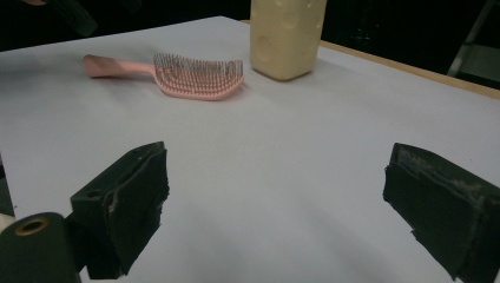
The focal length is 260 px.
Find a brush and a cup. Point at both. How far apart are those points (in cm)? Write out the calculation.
Brush: at (189, 73), depth ≈ 33.9 cm
Cup: at (285, 35), depth ≈ 32.1 cm
Difference across the image ≈ 13.3 cm
Depth difference = 33.9 − 32.1 = 1.8 cm
Straight-line distance = √(difference across the image² + depth difference²) = √(13.3² + 1.8²) = 13.4 cm
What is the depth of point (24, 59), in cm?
41.9
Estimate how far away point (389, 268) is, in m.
0.16
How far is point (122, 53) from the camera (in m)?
0.45
